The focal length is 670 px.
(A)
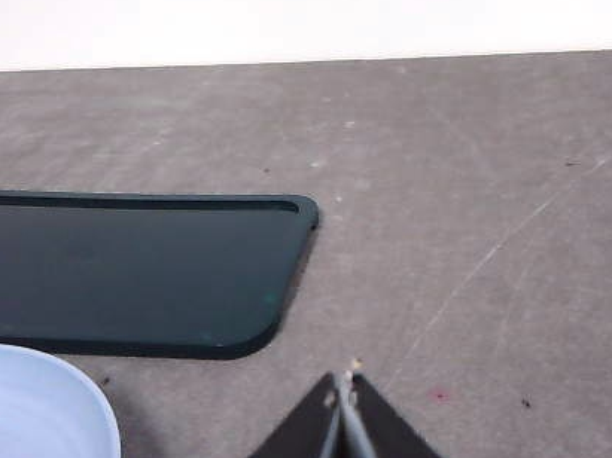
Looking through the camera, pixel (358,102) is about 64.1cm away.
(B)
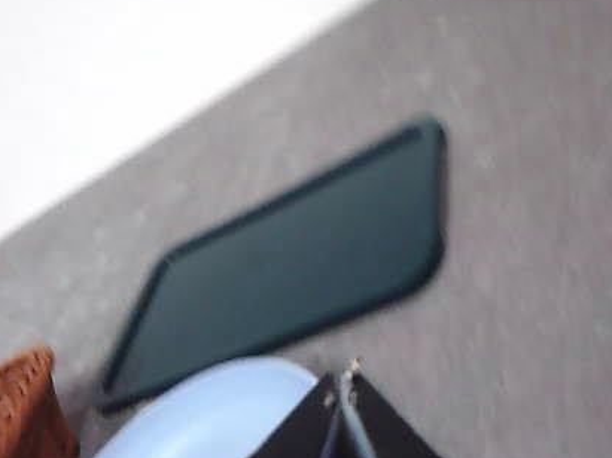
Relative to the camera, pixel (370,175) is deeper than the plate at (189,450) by 8.5cm.
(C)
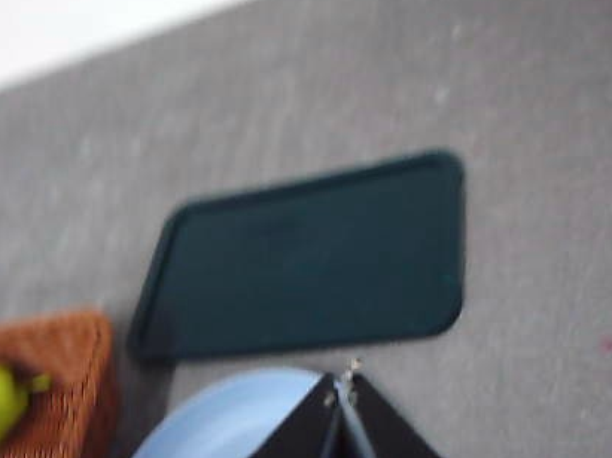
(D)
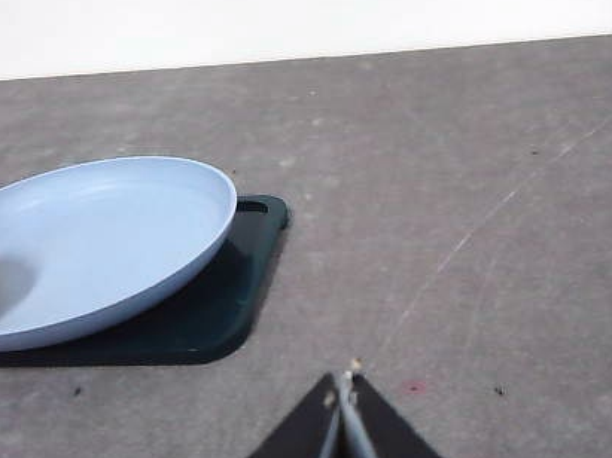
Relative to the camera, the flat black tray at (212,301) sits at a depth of 36.7cm.
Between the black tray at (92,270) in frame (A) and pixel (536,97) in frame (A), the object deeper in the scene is pixel (536,97) in frame (A).
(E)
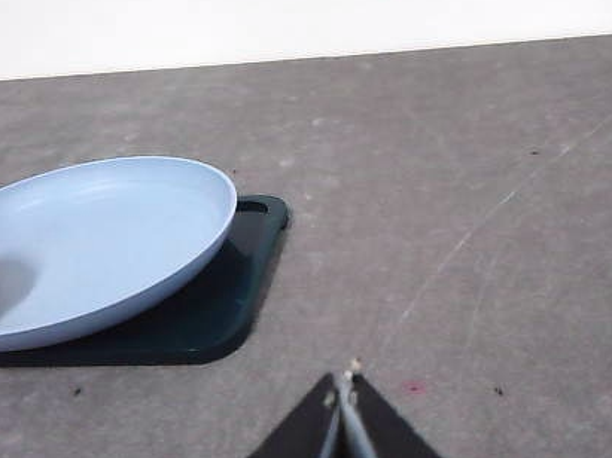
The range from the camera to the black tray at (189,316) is 35.7cm.
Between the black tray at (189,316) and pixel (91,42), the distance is 52.9cm.
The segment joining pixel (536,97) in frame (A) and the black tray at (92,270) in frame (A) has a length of 42.0cm.
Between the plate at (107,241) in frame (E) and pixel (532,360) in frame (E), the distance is 26.5cm.
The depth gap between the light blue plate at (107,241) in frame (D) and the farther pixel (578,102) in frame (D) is 13.7cm.
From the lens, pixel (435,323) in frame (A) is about 34.1cm away.
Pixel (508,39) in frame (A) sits 72.6cm from the camera.
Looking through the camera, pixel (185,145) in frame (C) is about 67.6cm away.
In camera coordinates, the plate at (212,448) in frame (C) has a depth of 44.1cm.
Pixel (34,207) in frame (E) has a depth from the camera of 46.3cm.
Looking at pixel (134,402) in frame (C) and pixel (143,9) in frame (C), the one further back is pixel (143,9) in frame (C).
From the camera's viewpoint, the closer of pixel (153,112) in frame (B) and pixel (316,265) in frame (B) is pixel (316,265) in frame (B).
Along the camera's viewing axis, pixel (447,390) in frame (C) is 39.9cm out.
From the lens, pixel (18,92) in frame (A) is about 75.4cm away.
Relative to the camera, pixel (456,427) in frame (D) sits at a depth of 27.5cm.
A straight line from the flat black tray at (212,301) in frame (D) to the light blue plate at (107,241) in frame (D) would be 9.9cm long.
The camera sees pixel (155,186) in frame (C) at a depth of 65.5cm.
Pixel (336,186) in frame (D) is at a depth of 48.3cm.
